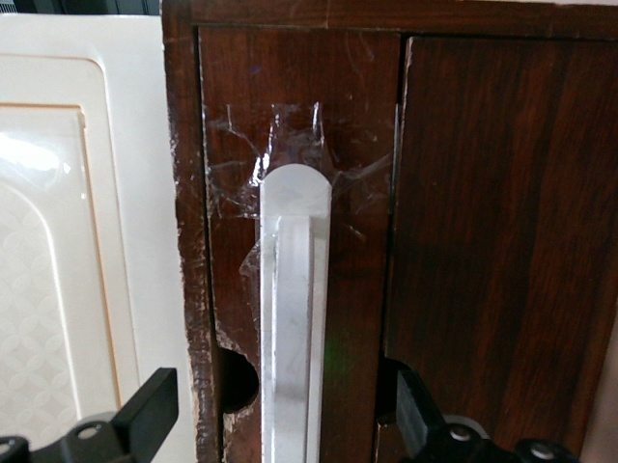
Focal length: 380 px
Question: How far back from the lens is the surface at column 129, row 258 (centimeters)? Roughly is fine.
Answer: 18 centimeters

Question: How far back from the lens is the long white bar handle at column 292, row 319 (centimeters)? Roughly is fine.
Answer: 14 centimeters

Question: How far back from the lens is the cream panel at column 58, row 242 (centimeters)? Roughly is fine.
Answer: 18 centimeters

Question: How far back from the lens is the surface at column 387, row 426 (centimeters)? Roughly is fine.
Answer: 20 centimeters

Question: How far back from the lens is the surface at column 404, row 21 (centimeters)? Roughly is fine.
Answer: 14 centimeters

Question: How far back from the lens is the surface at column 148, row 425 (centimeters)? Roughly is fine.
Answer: 12 centimeters

